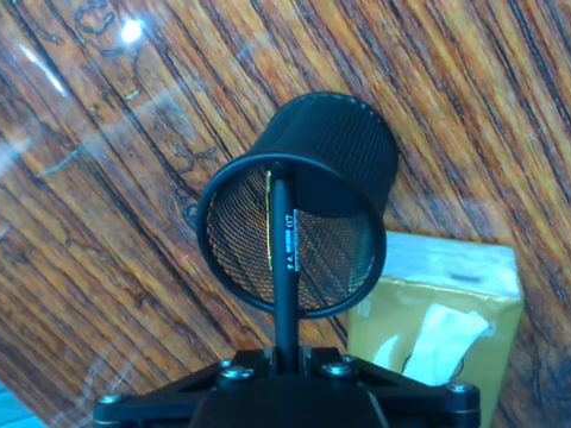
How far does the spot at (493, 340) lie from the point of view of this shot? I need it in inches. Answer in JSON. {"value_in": 11.6}
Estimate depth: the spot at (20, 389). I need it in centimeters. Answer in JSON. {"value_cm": 54.6}
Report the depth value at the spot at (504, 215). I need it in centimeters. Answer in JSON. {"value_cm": 31.7}
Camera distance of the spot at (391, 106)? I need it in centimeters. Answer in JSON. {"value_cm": 30.1}
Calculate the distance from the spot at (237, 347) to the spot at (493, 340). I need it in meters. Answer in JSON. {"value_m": 0.210}
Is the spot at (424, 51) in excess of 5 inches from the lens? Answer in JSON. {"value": true}
